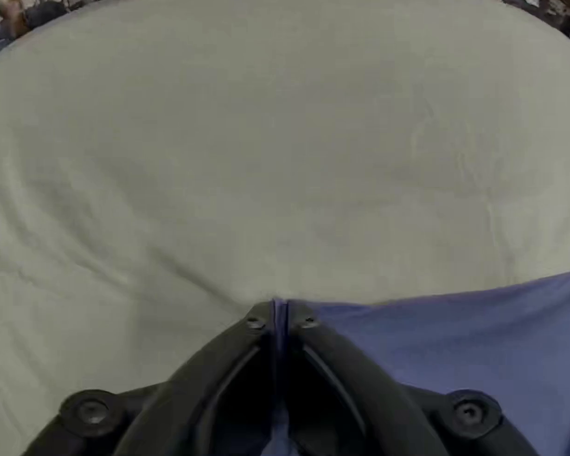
How far is point (x=95, y=167) from where the picture was taken?
a. 15.8 cm
b. 25.9 cm
a
So how far away from us is point (x=240, y=214) in this picture?
a. 3.4 cm
b. 9.0 cm
c. 5.5 cm
d. 14.7 cm
d
Does point (x=485, y=133) sit beyond the 7 cm mark from the camera?
a. Yes
b. No
a
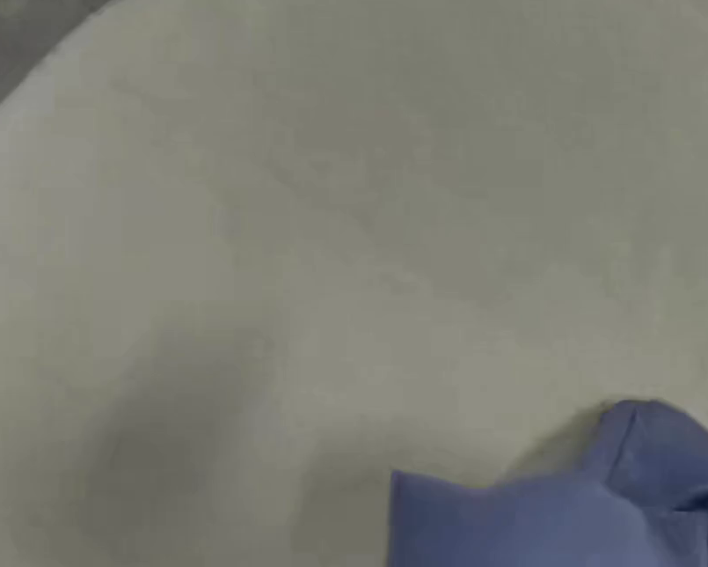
How far is point (x=532, y=67) from where the picture was taken?
a. 26.7 cm
b. 40.2 cm
a
So how far away from us is point (x=173, y=270) in this picture?
a. 21.9 cm
b. 46.7 cm
a
Does point (x=142, y=544) sit beyond the 40 cm mark from the camera?
a. No
b. Yes
a
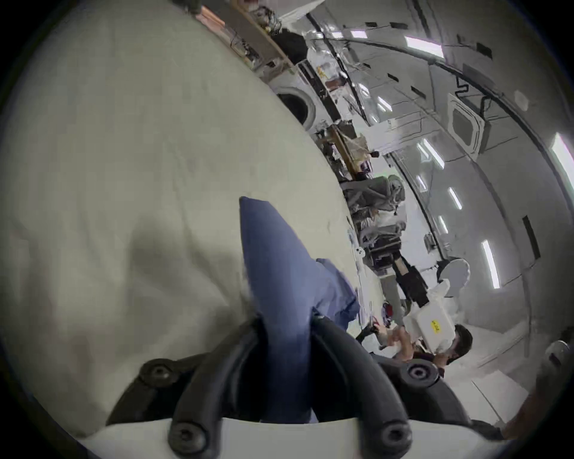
How far is point (x=224, y=163) from where the picture was taken?
a. 13.2 cm
b. 22.6 cm
b
So how far away from us is point (x=406, y=126) in this picture?
a. 465.4 cm
b. 857.6 cm
a
Does point (x=432, y=236) sit beyond the 900 cm mark from the camera?
a. Yes
b. No
b
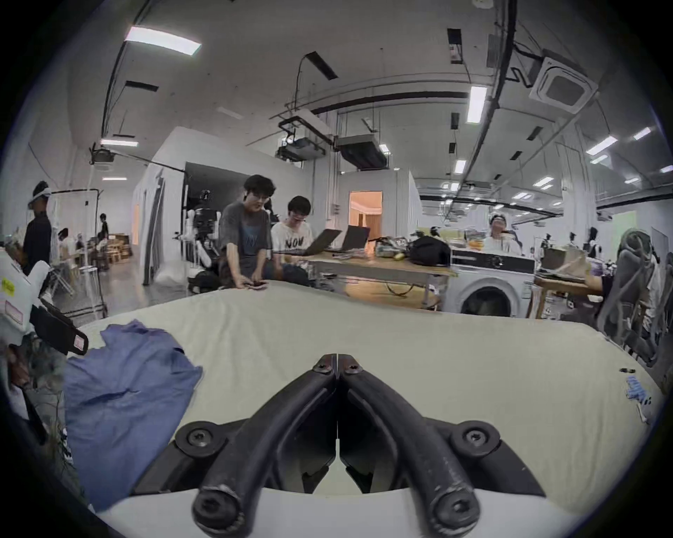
How far is point (x=465, y=282) from where the picture was taken?
a. 101.5 cm
b. 30.8 cm
c. 55.9 cm
d. 184.1 cm
a
So how far away from us is point (x=430, y=115) in this picture?
a. 832.4 cm
b. 453.9 cm
b
Does point (x=398, y=179) sit beyond the 300 cm mark from the camera?
a. Yes
b. No
a
